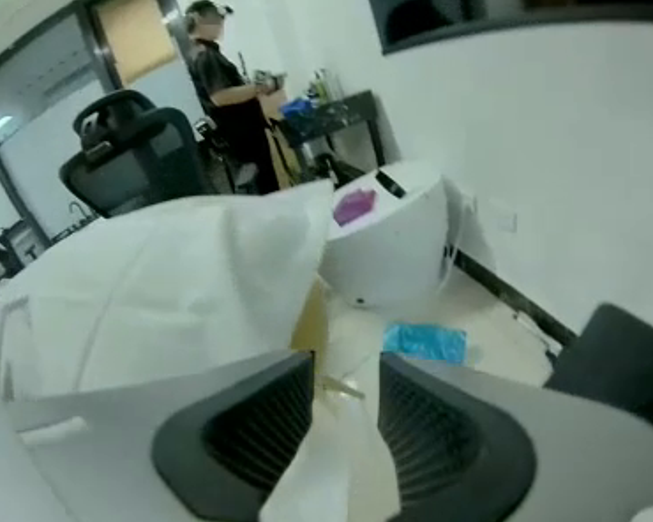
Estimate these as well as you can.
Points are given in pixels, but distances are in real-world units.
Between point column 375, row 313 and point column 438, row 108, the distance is 36 in.
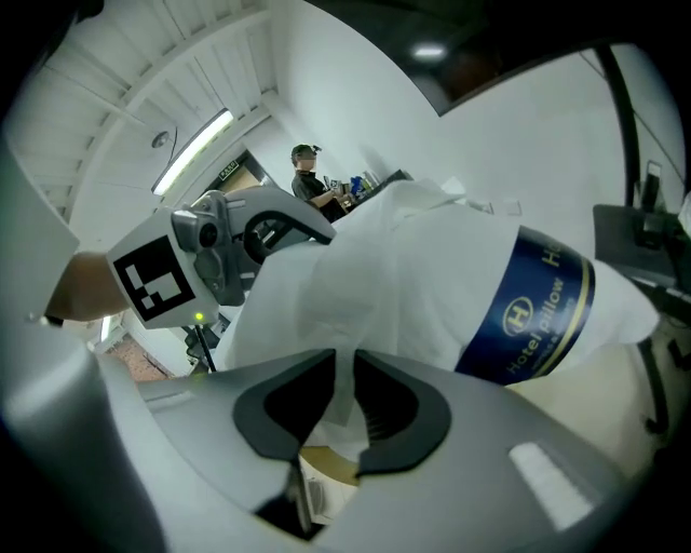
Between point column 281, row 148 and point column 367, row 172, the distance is 59 in.
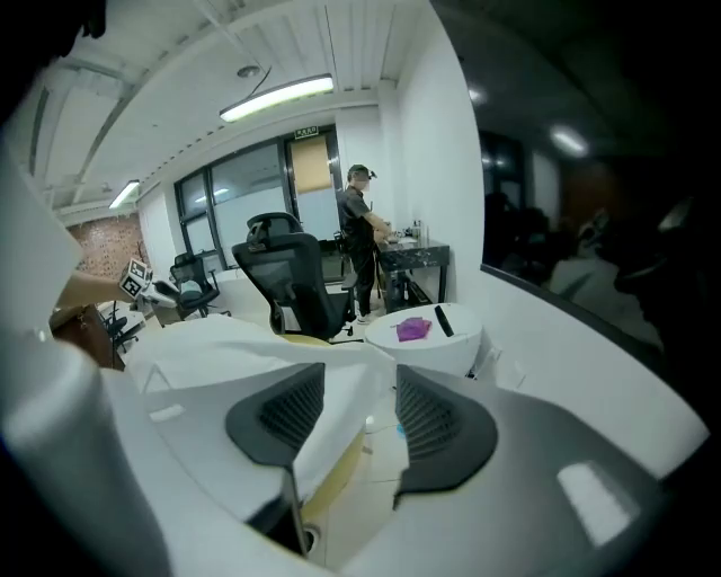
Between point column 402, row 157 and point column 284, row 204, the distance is 77 in.
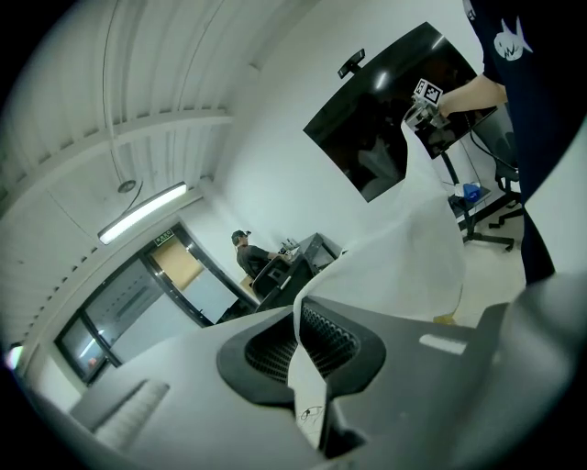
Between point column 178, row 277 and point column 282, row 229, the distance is 80 in.
